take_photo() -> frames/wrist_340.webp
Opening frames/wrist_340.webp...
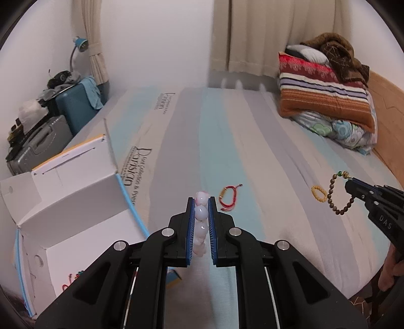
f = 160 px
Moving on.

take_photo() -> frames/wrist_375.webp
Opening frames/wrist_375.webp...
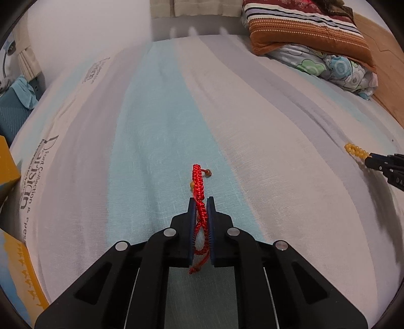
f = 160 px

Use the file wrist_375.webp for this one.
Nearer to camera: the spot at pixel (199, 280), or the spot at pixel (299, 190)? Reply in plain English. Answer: Looks like the spot at pixel (199, 280).
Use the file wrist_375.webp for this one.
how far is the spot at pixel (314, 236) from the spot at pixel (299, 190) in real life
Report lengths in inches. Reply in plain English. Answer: Looks like 2.2 inches.
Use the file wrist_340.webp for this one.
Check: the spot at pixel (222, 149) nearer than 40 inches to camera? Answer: yes
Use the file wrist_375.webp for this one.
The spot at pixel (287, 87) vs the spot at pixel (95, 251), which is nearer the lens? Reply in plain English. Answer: Should be the spot at pixel (95, 251).
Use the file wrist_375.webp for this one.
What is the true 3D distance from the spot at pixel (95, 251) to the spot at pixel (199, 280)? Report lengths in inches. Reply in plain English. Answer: Best guess: 4.1 inches.
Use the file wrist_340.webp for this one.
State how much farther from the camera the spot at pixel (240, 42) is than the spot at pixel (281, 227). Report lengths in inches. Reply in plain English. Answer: 16.6 inches.
